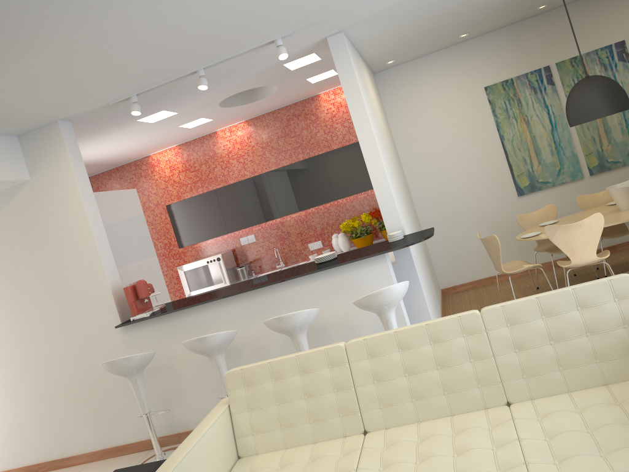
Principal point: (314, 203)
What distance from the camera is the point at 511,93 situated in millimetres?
7055

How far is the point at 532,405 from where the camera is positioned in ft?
9.01

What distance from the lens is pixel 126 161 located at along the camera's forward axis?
8271 mm

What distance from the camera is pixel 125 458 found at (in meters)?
5.05

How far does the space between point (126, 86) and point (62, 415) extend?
322cm

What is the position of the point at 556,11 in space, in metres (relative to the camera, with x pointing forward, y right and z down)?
(6.89, 3.06, -2.43)

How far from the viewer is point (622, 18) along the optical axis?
265 inches

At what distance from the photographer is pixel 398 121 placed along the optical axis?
7.42 m

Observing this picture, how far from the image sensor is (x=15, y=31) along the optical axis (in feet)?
10.2

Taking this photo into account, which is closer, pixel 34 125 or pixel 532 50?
pixel 34 125

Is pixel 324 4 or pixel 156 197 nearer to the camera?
pixel 324 4

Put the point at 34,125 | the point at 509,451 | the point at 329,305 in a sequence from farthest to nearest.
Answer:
the point at 34,125, the point at 329,305, the point at 509,451

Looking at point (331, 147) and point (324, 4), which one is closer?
point (324, 4)

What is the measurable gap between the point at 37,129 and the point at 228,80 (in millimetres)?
1866

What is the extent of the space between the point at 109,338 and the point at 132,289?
56 cm

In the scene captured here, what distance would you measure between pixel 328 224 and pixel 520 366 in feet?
16.4

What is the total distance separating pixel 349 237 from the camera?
7283 millimetres

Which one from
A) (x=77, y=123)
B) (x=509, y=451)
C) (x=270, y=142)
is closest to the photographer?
(x=509, y=451)

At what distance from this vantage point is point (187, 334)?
4.92m

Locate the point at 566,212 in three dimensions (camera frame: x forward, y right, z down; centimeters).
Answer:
(703, 325, 11)

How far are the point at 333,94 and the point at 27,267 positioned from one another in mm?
4389

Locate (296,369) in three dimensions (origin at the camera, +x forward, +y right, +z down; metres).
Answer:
(3.20, -0.10, 0.97)

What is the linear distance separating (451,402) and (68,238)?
3843 millimetres
